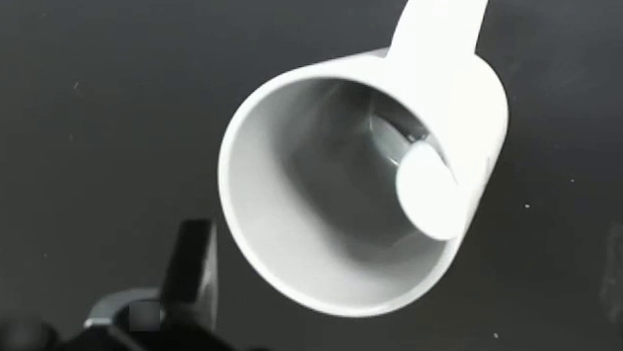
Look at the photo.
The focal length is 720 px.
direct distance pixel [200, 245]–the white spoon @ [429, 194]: 10.1 cm
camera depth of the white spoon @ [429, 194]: 22.6 cm
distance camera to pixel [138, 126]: 42.1 cm
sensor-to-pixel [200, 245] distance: 14.4 cm
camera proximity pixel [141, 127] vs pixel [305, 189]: Pixel [305, 189]
